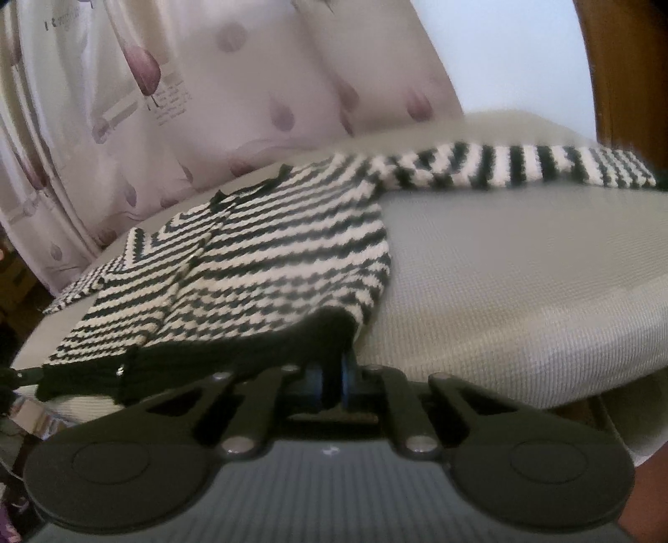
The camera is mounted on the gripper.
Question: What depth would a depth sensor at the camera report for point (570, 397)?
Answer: That's 5.7 inches.

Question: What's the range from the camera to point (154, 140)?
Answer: Its depth is about 25.0 inches.

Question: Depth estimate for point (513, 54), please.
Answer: It's about 18.8 inches away.

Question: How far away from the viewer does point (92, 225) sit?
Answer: 29.7 inches from the camera.

